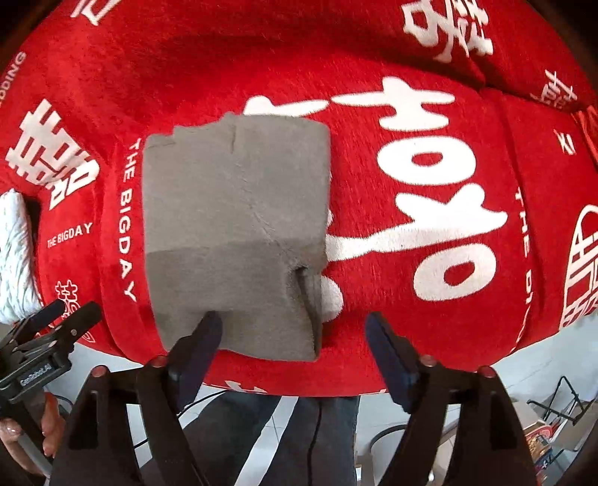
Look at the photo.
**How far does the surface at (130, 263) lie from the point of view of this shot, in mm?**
It's about 309 millimeters away.

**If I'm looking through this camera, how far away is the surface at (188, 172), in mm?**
About 236 millimeters.

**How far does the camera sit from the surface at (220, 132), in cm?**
Somewhere near 24.0 centimeters.

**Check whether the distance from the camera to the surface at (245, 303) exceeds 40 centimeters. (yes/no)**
No

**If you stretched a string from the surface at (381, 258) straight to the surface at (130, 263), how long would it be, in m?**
Roughly 0.369 meters in a straight line.

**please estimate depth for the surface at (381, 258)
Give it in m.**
The camera is 0.234 meters from the surface at (381, 258).

